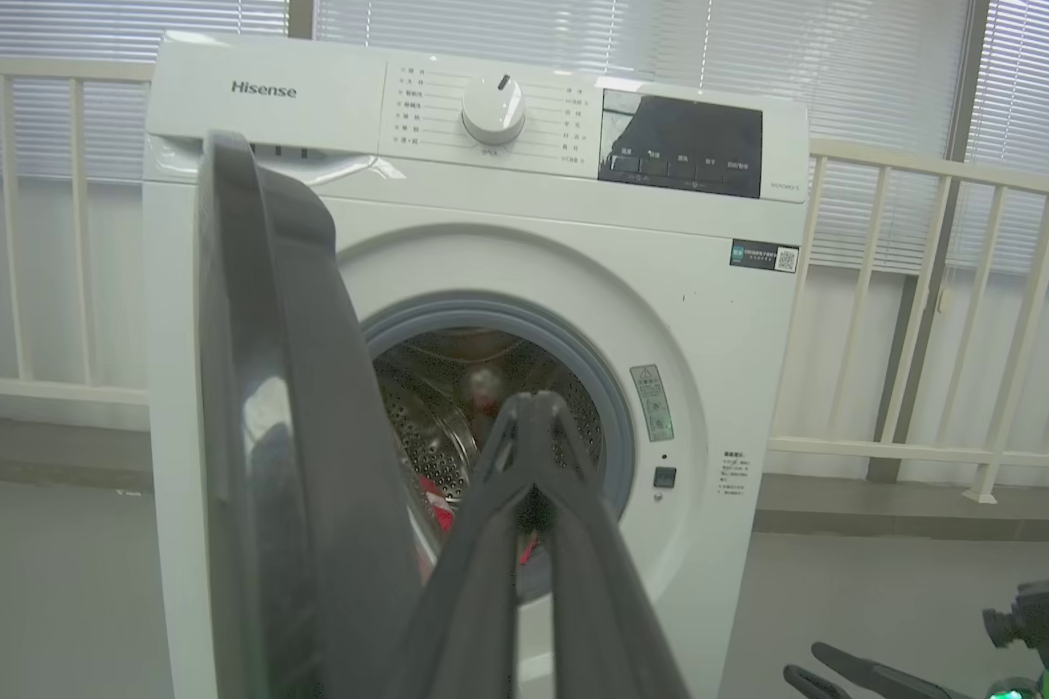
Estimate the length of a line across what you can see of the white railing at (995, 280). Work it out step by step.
Physical size ≈ 77.3 cm
Opposite edges: (969, 463), (1011, 171)
Size in the image = sqrt((1011 - 969)^2 + (463 - 171)^2) = 295 px
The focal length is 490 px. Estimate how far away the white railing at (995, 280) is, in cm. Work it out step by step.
Depth = focal length * physical size / size in the image = 490 * 77.3 / 295 = 128.4 cm
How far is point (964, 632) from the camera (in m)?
0.906
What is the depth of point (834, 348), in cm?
135.1
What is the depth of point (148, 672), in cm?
70.0
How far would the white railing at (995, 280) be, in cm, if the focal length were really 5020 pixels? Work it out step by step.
Depth = focal length * physical size / size in the image = 5020 * 77.3 / 295 = 1315.4 cm
